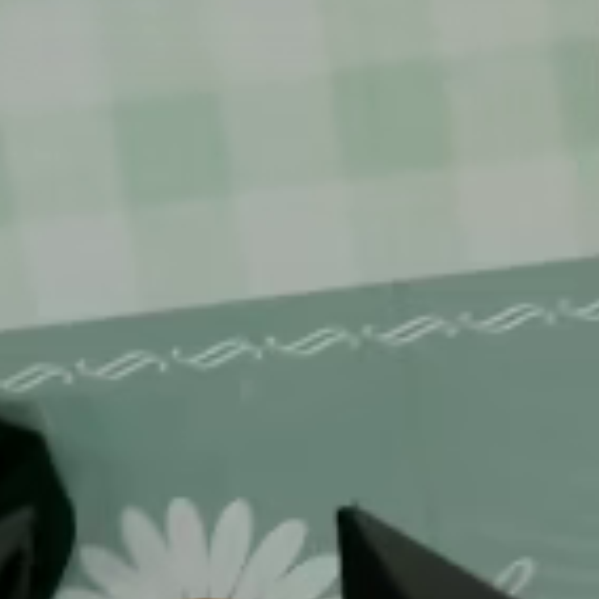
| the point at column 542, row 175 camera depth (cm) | 39.0 |
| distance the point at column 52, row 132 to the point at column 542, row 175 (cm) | 18.9 |
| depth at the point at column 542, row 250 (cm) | 39.2 |
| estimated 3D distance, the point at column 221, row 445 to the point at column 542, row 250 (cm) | 14.6 |
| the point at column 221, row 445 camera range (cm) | 37.9 |
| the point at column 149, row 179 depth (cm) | 37.5 |
